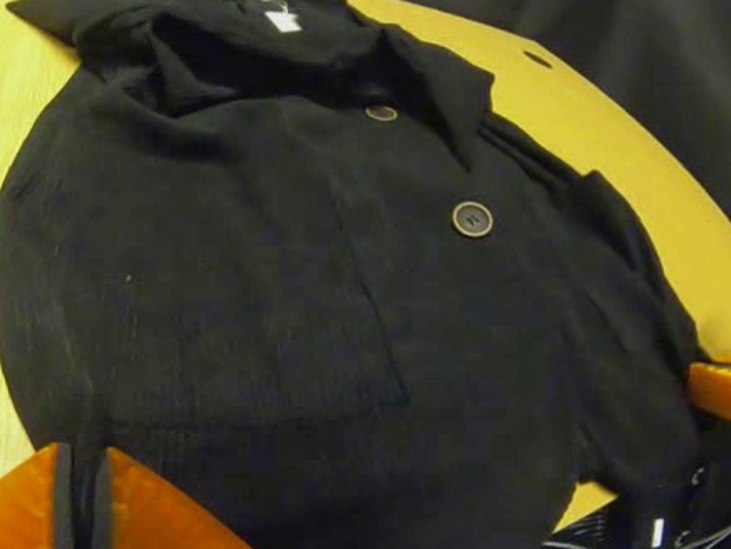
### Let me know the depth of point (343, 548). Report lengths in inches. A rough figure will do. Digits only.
5

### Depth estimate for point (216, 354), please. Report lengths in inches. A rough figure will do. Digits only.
6

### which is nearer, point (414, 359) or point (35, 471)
point (35, 471)

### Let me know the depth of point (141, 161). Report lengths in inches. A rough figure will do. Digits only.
8

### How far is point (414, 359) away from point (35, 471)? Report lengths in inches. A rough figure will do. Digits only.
5

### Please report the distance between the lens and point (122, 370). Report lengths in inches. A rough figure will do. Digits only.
6

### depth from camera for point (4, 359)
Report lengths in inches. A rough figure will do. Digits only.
5

